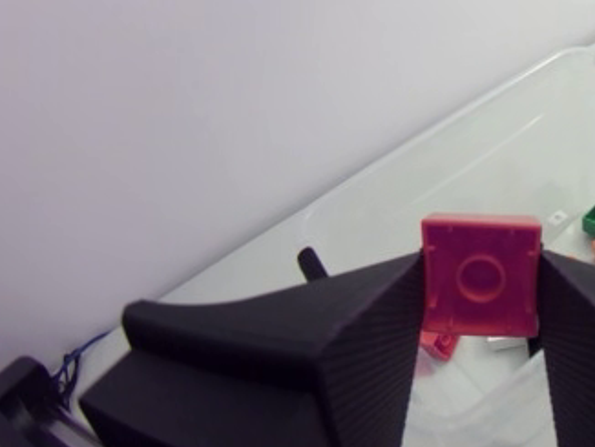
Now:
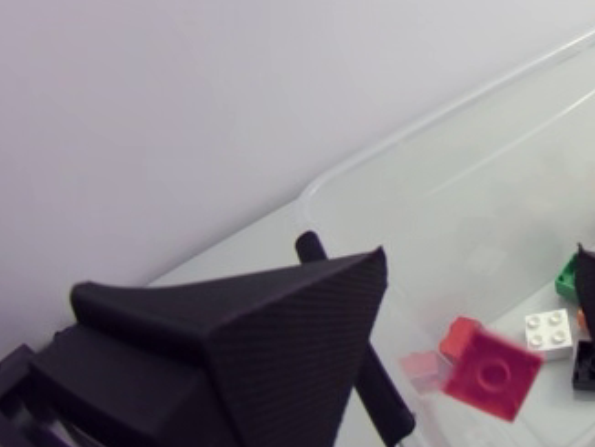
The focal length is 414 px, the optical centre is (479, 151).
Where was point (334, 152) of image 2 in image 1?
[319, 174]
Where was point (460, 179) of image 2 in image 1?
[426, 198]
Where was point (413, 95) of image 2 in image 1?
[387, 120]
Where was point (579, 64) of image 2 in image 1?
[521, 99]
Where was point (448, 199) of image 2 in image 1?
[417, 214]
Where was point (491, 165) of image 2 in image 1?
[451, 185]
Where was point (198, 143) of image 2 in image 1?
[197, 171]
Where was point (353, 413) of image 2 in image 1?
hidden
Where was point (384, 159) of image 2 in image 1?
[365, 186]
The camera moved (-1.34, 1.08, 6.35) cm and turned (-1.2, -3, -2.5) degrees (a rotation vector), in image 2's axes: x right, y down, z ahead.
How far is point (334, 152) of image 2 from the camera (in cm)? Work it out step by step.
In image 1: (319, 174)
Lens distortion: too large to triangulate
Depth by eye ≈ 51.7 cm
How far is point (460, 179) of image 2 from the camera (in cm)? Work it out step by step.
In image 1: (426, 198)
Lens distortion: small
With the camera's turn undone = (426, 198) rotated by (1.2, 3, 2.5) degrees = (446, 187)
Shift in x = 446 - 460 = -14 px
Pixels from centre = 446 - 479 = -33 px
Depth = (focal length * move right - pixels from centre * move ahead) / shift = (414 * (-1.34) - (-33) * 6.35) / (-14) = (-554.76 - (-209.55)) / (-14) = -345.21 / (-14) = 24.7 cm
